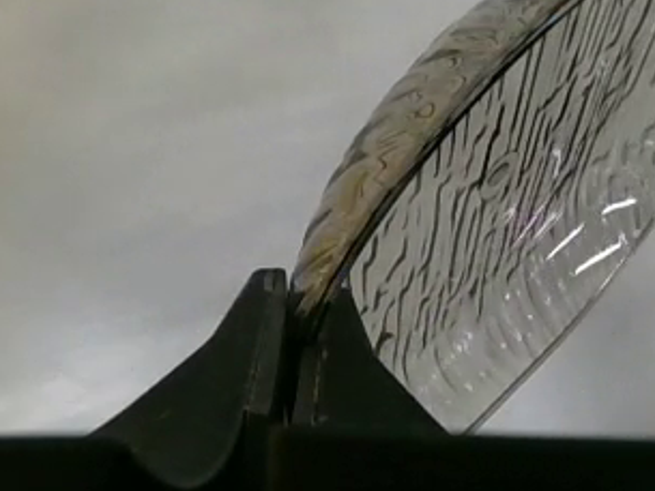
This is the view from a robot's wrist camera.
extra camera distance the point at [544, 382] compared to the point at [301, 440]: 462 millimetres
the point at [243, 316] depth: 122 millimetres
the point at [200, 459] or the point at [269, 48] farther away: the point at [269, 48]
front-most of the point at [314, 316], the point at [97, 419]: the point at [314, 316]
